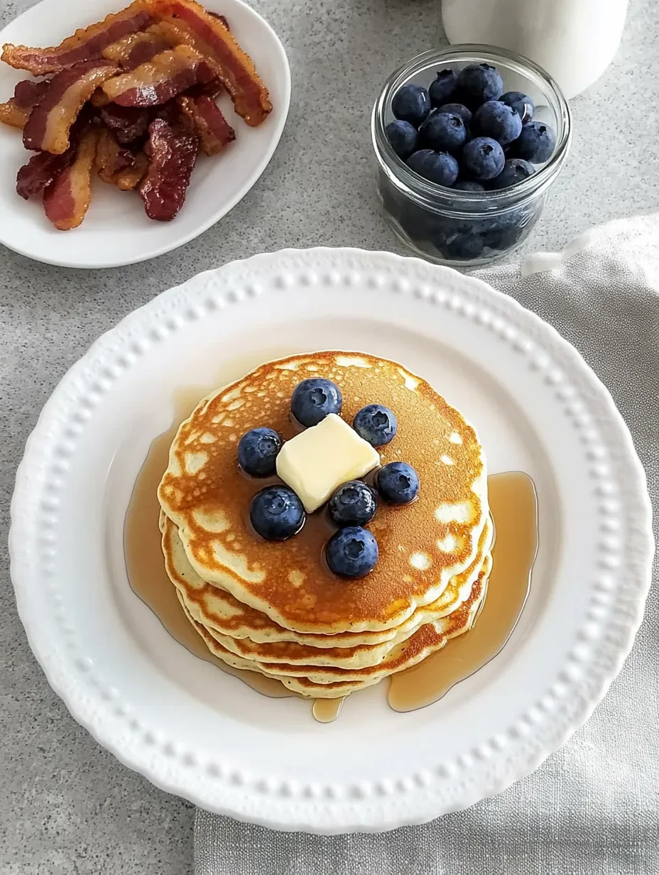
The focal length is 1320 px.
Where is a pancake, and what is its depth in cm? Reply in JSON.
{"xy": [297, 559], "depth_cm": 49.8}
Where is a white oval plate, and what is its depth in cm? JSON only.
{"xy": [368, 735], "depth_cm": 50.5}
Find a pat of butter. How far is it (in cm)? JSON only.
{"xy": [324, 460], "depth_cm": 49.2}
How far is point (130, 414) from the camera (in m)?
0.559
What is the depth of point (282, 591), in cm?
49.4
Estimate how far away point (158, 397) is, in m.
0.563
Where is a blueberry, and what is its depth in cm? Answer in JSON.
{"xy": [277, 513], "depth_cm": 49.0}
